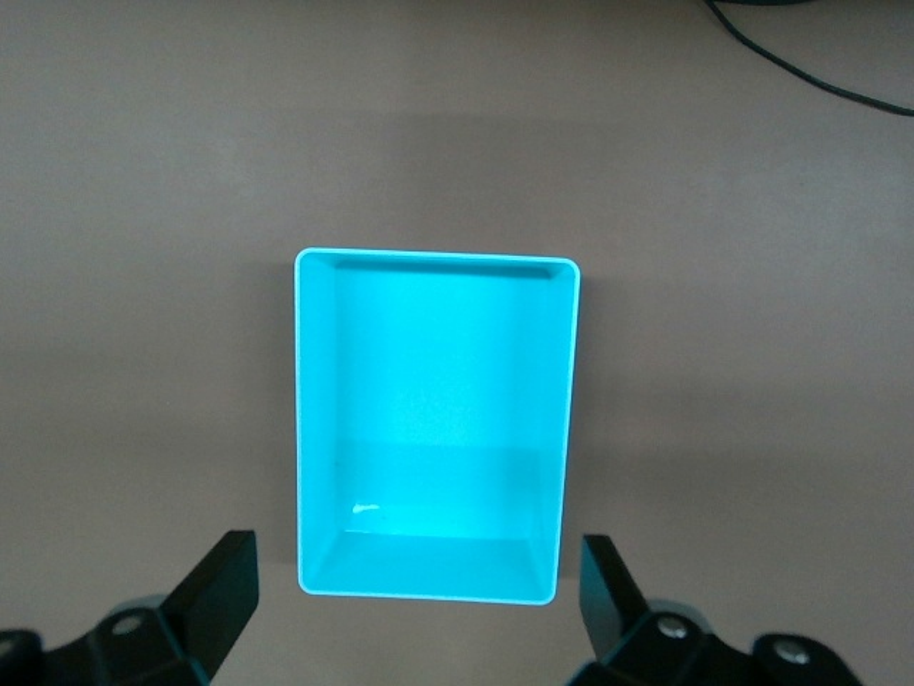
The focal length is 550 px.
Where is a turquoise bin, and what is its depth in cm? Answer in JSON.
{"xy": [436, 356], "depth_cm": 55.9}
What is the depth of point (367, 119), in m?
0.530
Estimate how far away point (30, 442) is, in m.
0.589
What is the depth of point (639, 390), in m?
0.561
